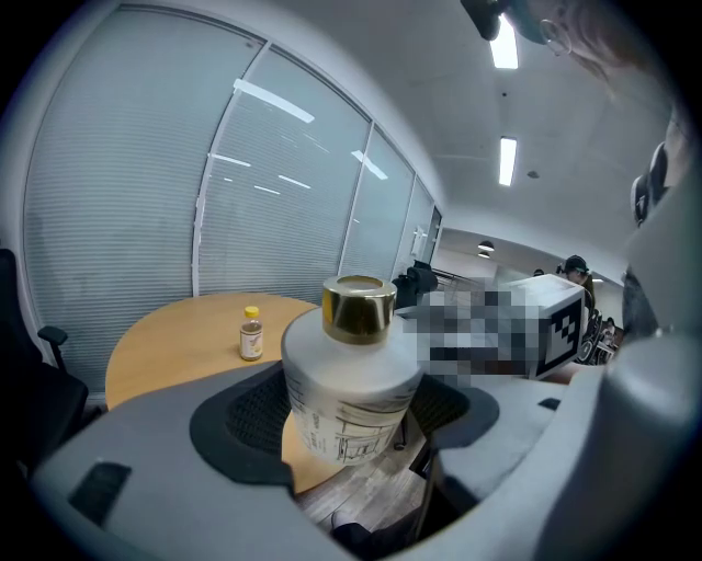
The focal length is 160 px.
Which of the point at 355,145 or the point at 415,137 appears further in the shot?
the point at 415,137

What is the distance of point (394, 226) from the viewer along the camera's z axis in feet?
6.611

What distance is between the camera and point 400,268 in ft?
8.243

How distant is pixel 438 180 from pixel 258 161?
3196 mm

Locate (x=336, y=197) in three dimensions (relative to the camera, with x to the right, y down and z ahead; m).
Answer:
(-0.109, -0.670, 1.248)

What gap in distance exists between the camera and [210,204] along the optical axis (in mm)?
659

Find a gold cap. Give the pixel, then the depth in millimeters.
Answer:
(358,307), 52 millimeters

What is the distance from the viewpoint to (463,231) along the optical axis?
3.405 metres

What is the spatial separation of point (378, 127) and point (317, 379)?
1.991 metres

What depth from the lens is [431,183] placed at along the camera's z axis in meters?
2.504

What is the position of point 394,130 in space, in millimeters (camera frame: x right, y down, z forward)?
(504, -1704, 1464)

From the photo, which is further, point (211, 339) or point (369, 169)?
point (369, 169)

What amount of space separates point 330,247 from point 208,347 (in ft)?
3.662

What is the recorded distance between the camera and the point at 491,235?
2934 millimetres

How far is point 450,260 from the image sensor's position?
447.5cm

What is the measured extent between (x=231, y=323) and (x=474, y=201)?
4592 millimetres

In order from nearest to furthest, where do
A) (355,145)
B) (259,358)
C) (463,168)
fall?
(259,358)
(355,145)
(463,168)

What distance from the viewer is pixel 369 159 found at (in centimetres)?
135.4
